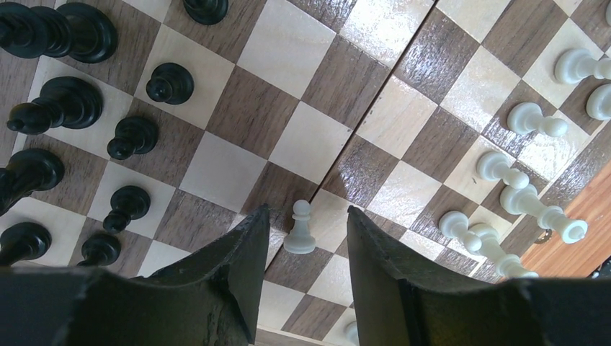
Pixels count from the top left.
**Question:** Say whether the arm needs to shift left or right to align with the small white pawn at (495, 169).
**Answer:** The answer is right.

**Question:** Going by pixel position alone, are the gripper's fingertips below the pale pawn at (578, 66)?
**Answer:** Yes.

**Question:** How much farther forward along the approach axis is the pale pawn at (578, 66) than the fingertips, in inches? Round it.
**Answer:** The pale pawn at (578, 66) is 2 in ahead.

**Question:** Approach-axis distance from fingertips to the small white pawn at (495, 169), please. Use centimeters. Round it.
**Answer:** 2 cm from the fingertips.

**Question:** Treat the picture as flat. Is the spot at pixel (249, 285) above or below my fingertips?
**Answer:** In the picture, the spot at pixel (249, 285) is below the fingertips.

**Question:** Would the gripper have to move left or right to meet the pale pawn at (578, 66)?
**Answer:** Looks like right.

